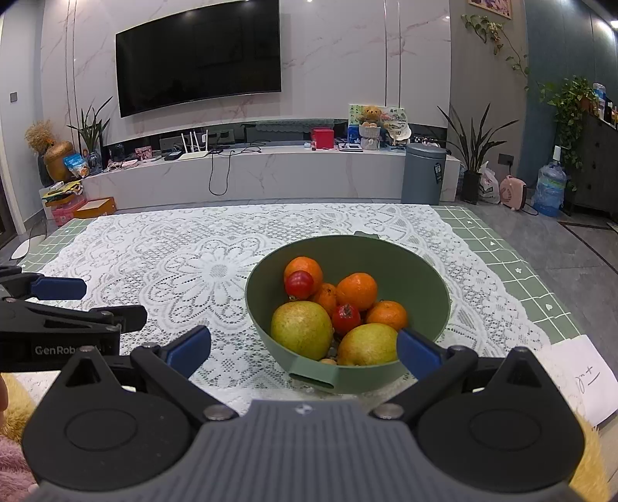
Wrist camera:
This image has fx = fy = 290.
Question: The point at x=295, y=49 vs the point at x=488, y=272: is the first one farther from the camera? (yes/no)
Answer: yes

Question: What's the camera's distance to the point at x=297, y=190? No need to be exact. Reply in plain English.
Answer: The z-distance from the camera to the point at x=297, y=190 is 1.8 m.

Question: depth from camera for the point at x=541, y=174
No need to be exact. Reply in plain English.
Answer: In camera coordinates, the point at x=541, y=174 has a depth of 1.7 m.

